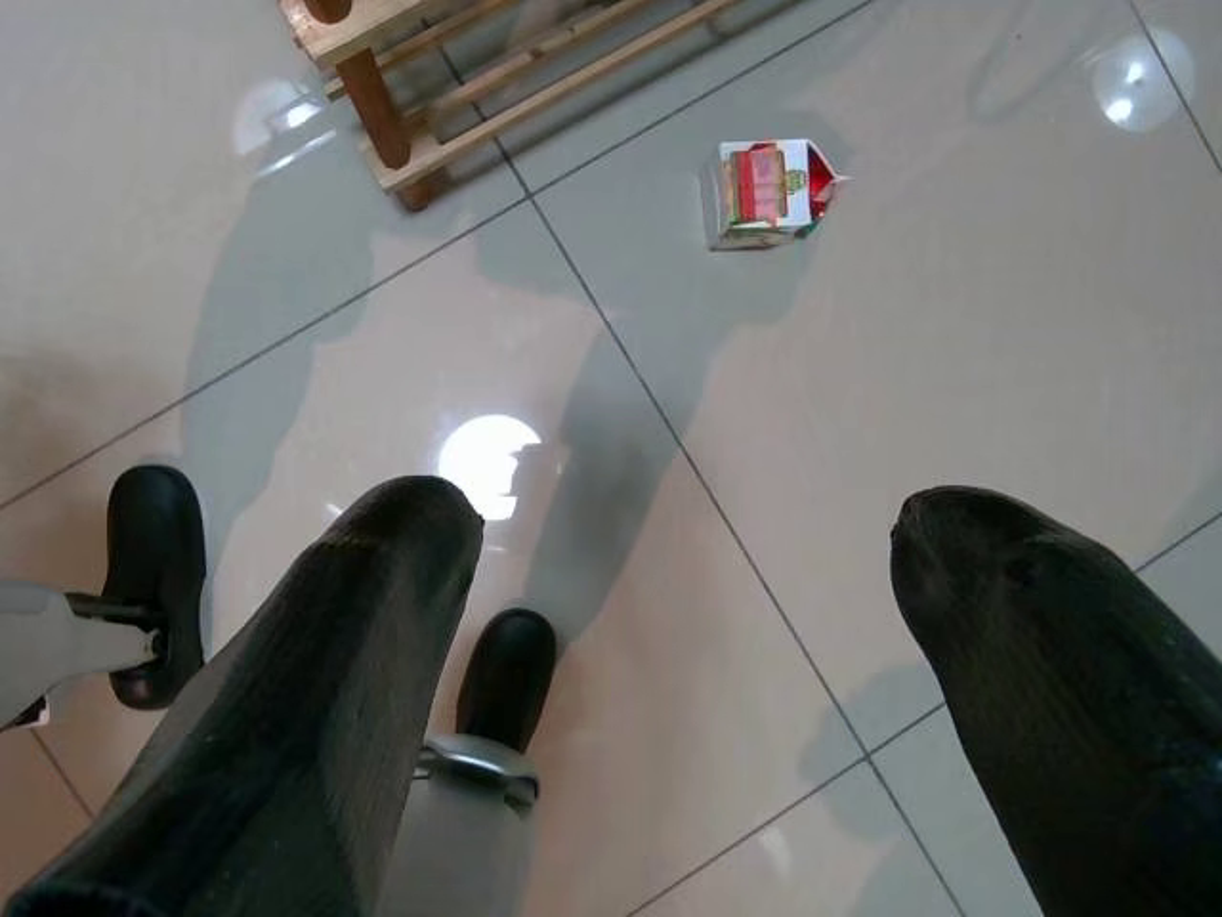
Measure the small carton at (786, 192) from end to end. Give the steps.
Actual span ≈ 11.0 cm
Opposite edges: (704, 196), (835, 191)
Span in pixels = √((835 - 704)² + (196 - 191)²) = 131 px
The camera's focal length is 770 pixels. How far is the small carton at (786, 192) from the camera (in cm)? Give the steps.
Distance = focal length · actual span / span in pixels = 770 · 11.0 / 131 = 64.7 cm
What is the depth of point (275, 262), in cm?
64.2
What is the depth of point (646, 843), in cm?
66.5
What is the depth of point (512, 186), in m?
0.660
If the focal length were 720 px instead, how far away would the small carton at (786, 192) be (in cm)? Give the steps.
Distance = focal length · actual span / span in pixels = 720 · 11.0 / 131 = 60.5 cm
